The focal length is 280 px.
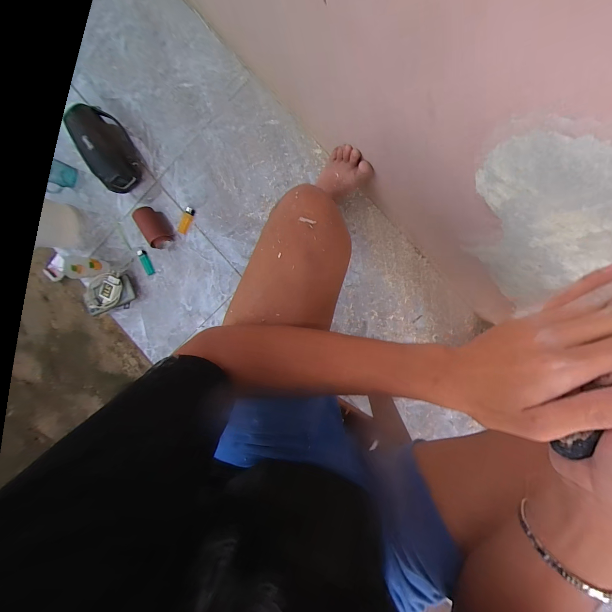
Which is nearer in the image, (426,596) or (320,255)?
(320,255)

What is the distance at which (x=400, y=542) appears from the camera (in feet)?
1.13

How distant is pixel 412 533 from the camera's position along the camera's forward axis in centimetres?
34.0

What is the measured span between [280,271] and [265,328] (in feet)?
0.20

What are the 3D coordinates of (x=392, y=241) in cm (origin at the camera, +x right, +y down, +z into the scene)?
(23.5, -17.3, 75.3)

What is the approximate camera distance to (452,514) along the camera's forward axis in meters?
0.32

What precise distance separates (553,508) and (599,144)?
0.29 metres

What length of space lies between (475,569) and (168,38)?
4.221 feet

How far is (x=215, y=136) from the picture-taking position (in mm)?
796

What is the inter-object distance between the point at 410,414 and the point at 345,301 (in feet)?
1.19

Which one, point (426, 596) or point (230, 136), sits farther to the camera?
point (230, 136)

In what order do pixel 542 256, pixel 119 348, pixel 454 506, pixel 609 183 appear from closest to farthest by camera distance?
pixel 609 183 < pixel 454 506 < pixel 542 256 < pixel 119 348

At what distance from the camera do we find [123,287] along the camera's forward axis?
835mm

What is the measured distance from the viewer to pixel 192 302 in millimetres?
846

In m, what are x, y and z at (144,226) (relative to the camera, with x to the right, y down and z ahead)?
(-0.456, -0.223, 0.783)

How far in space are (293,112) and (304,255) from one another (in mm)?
678

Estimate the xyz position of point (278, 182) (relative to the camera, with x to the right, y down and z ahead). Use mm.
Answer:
(-77, -349, 786)

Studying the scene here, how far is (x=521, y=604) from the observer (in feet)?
0.84

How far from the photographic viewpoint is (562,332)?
197 millimetres

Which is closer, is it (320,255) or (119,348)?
(320,255)

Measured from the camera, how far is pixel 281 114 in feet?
2.54

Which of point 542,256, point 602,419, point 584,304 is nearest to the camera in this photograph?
point 602,419

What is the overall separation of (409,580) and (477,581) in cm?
8.7
